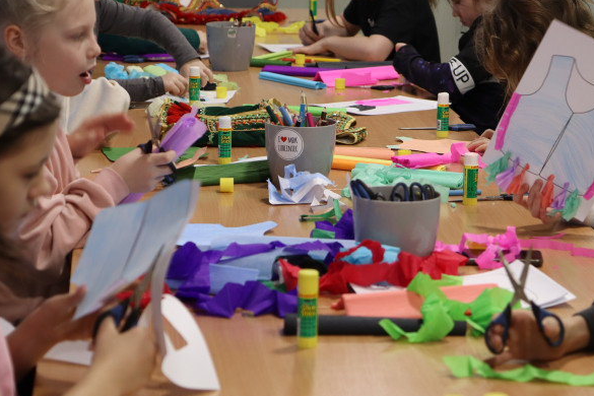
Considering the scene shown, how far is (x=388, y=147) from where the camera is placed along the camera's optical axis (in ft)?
7.78

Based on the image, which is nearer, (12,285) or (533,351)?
(533,351)

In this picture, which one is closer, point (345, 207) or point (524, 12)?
point (345, 207)

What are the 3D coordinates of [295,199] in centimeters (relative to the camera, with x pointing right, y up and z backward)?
(0, 0, -195)

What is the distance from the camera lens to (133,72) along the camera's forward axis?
321 centimetres

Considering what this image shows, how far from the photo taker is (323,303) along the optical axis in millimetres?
1470

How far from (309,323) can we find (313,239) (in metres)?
0.40

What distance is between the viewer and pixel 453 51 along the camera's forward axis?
22.3 feet

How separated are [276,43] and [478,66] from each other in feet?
3.95

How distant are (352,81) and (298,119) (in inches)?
42.3

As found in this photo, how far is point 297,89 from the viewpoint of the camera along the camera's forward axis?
3.09 m

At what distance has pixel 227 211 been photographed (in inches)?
75.2

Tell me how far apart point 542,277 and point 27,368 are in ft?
2.43

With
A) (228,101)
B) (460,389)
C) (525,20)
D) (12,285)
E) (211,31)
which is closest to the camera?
(460,389)

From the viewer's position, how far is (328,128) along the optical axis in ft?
6.72

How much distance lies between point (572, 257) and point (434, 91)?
143cm

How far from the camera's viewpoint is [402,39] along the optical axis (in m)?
3.74

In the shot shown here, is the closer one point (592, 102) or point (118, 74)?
point (592, 102)

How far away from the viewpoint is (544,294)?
1465 millimetres

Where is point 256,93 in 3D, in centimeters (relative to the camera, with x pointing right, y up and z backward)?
(-12, 30, -300)

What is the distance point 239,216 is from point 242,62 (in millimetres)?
1620

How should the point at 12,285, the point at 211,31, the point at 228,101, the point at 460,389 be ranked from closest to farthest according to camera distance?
the point at 460,389
the point at 12,285
the point at 228,101
the point at 211,31

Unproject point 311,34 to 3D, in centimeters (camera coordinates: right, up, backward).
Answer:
(5, 61, -391)
